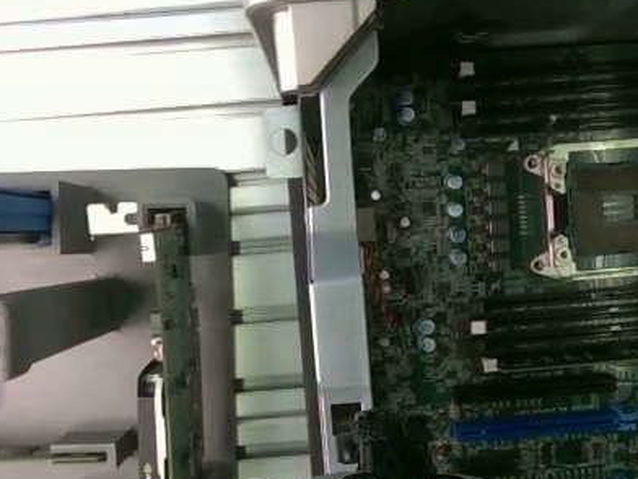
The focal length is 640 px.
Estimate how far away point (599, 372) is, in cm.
35.5
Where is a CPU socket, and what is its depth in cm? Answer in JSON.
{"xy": [616, 196], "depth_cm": 35.1}
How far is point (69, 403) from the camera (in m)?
0.36
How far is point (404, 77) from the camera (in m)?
0.35
